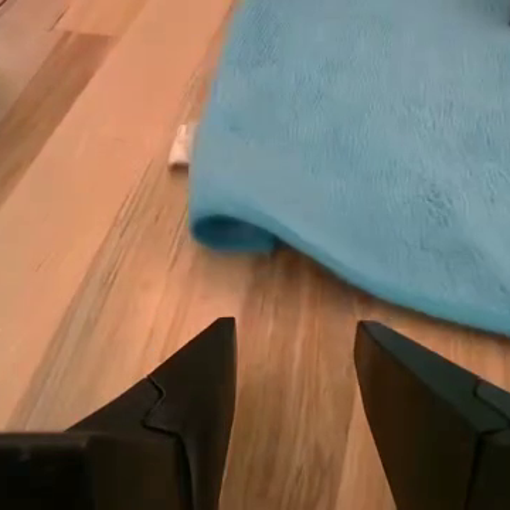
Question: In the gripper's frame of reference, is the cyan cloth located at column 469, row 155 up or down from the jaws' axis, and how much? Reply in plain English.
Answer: The up/down offset of the cyan cloth located at column 469, row 155 from the tool axis, in the gripper's frame, is 1.4 inches up.

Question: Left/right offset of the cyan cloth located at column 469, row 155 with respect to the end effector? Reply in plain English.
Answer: For the fingers to line up with the cyan cloth located at column 469, row 155, the hand should shift 2.6 inches right.

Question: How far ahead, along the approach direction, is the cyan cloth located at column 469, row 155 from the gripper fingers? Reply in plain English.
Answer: The approach-axis offset between the TCP and the cyan cloth located at column 469, row 155 is 2.8 inches.

